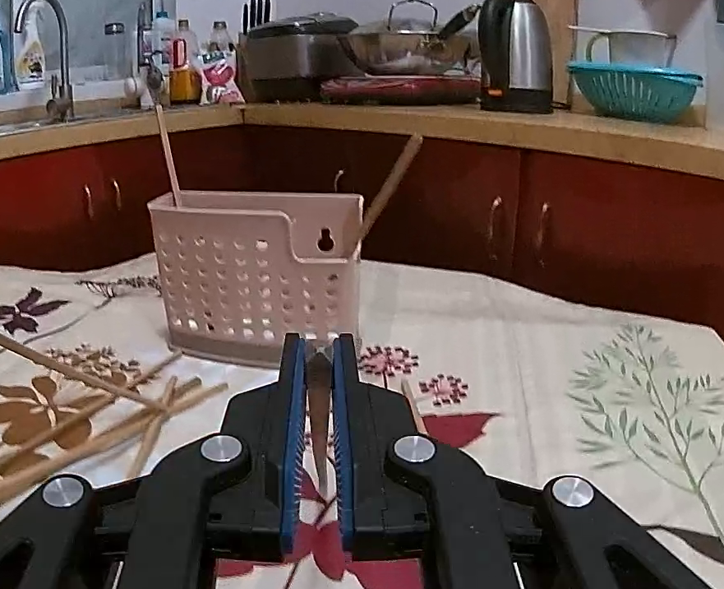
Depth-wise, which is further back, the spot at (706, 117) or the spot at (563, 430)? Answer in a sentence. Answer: From the camera's viewpoint, the farther of the spot at (706, 117) and the spot at (563, 430) is the spot at (706, 117).
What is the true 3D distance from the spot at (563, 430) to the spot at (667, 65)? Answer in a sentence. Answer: The distance separating the spot at (563, 430) and the spot at (667, 65) is roughly 0.977 metres.
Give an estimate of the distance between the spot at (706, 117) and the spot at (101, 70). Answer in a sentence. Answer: The straight-line distance between the spot at (706, 117) and the spot at (101, 70) is 1.758 metres.
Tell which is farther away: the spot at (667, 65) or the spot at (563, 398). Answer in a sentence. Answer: Comparing how far the spot at (667, 65) and the spot at (563, 398) are from the camera, the farther is the spot at (667, 65).
